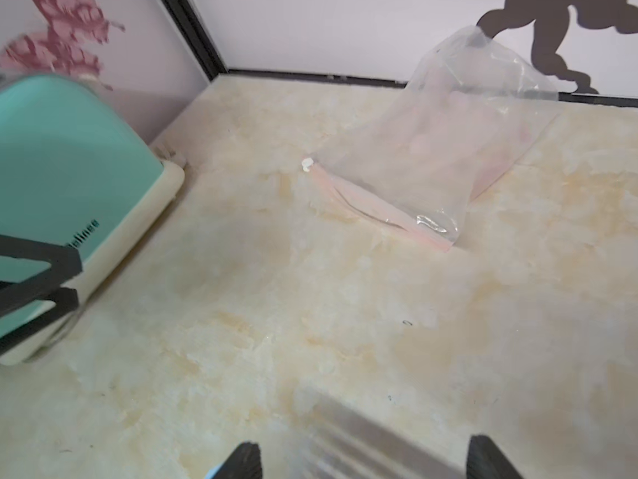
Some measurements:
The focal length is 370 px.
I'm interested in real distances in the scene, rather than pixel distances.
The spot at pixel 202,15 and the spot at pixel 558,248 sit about 68.1 centimetres from each other.
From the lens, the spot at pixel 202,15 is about 69.5 centimetres away.
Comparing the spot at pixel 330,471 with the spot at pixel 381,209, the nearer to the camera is the spot at pixel 330,471.
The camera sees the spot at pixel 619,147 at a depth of 32.5 centimetres.
